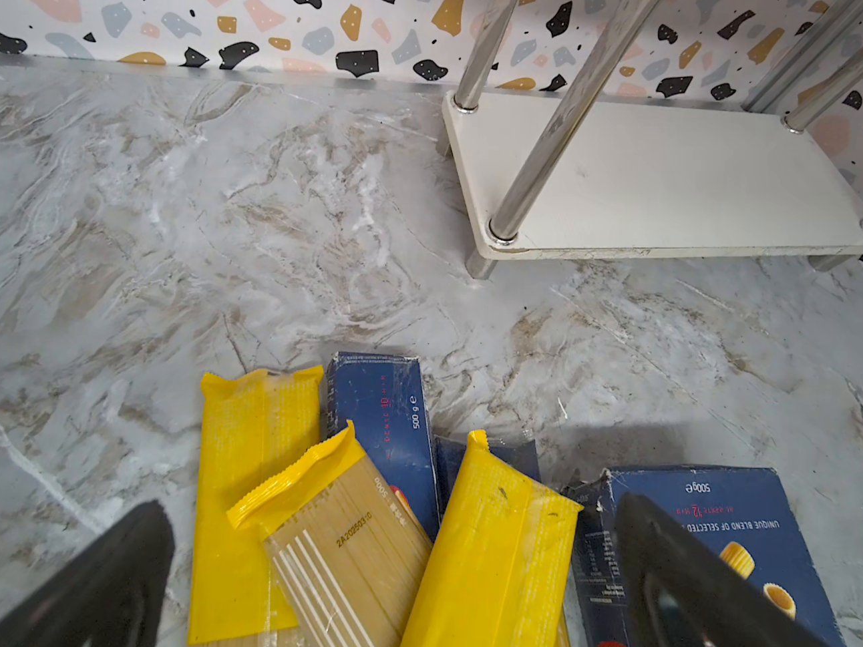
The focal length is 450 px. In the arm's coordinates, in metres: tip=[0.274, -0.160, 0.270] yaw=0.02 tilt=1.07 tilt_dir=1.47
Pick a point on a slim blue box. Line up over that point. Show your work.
Slim blue box: at (384, 420)
Where the gripper would land: (322, 567)
Gap right in the picture ≈ 0.039 m
Gap up in the picture ≈ 0.087 m
Picture right, in the arm's axes = (cos(yaw), sin(yaw)) = (cos(0.02), sin(0.02)) = (1.000, 0.020)
Picture up, in the arm's axes = (-sin(yaw), cos(yaw)) = (-0.020, 1.000)
Move = gap right · picture right + gap up · picture up = 0.039 · (1.000, 0.020) + 0.087 · (-0.020, 1.000) = (0.037, 0.088) m
Goal = tip + move = (0.274, -0.160) + (0.037, 0.088) = (0.311, -0.072) m
Distance to move = √(0.037² + 0.088²) = 0.095 m
Lined up already (within 0.02 m)? 0.095 ≥ 0.02, so no
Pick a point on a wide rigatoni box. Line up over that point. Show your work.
Wide rigatoni box: at (733, 515)
Where the gripper would land: (322, 567)
Gap right in the picture ≈ 0.273 m
Gap up in the picture ≈ 0.029 m
Picture right, in the arm's axes = (cos(yaw), sin(yaw)) = (cos(0.02), sin(0.02)) = (1.000, 0.020)
Picture up, in the arm's axes = (-sin(yaw), cos(yaw)) = (-0.020, 1.000)
Move = gap right · picture right + gap up · picture up = 0.273 · (1.000, 0.020) + 0.029 · (-0.020, 1.000) = (0.272, 0.034) m
Goal = tip + move = (0.274, -0.160) + (0.272, 0.034) = (0.546, -0.126) m
Distance to move = √(0.272² + 0.034²) = 0.274 m
Lined up already (within 0.02 m)? 0.274 ≥ 0.02, so no
